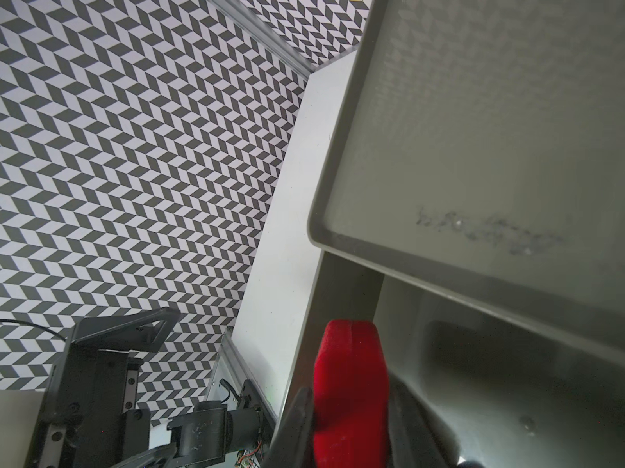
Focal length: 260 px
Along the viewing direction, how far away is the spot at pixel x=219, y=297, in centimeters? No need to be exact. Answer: In this image, the depth of the spot at pixel x=219, y=297 is roughly 71 centimeters.
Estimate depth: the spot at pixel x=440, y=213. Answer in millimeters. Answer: From the lens, the spot at pixel x=440, y=213 is about 86 millimeters away.
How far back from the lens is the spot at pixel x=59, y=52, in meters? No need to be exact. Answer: From where the picture was taken, the spot at pixel x=59, y=52 is about 0.50 meters away.
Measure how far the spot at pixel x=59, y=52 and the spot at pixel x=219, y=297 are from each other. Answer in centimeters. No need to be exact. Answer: The distance of the spot at pixel x=59, y=52 from the spot at pixel x=219, y=297 is about 53 centimeters.
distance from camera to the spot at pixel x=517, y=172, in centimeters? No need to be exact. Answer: From the viewpoint of this photo, the spot at pixel x=517, y=172 is 7 centimeters away.
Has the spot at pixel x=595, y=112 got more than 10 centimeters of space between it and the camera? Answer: no
